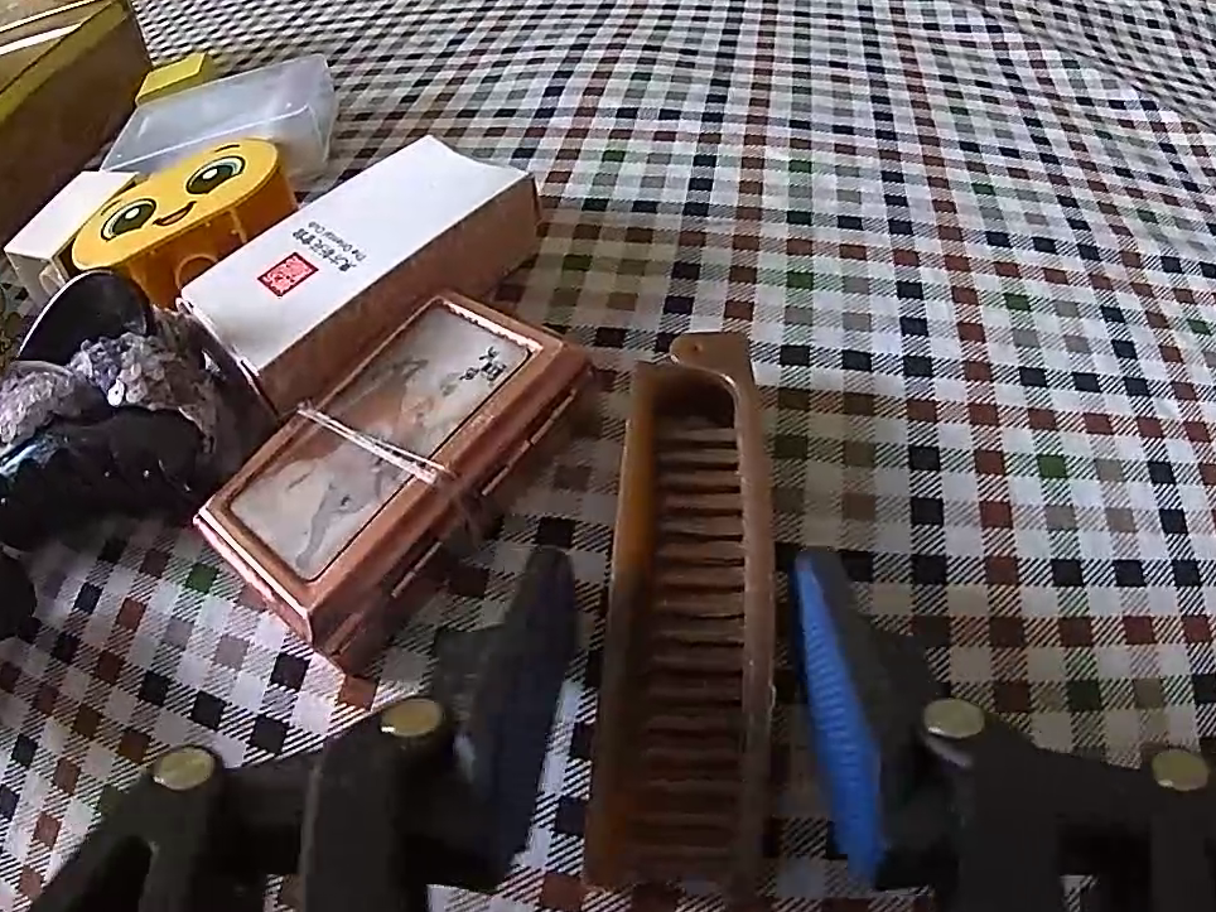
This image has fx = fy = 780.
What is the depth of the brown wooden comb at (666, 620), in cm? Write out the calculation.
Actual size ≈ 2.4 cm
Endpoints: (607, 615), (775, 631)
Apparent size = sqrt((775 - 607)^2 + (631 - 615)^2) = 169 px
Depth = focal length * actual size / apparent size = 780 * 2.4 / 169 = 11.1 cm
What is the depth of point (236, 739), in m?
0.11
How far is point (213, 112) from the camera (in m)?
0.22
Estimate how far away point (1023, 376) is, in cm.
15.9
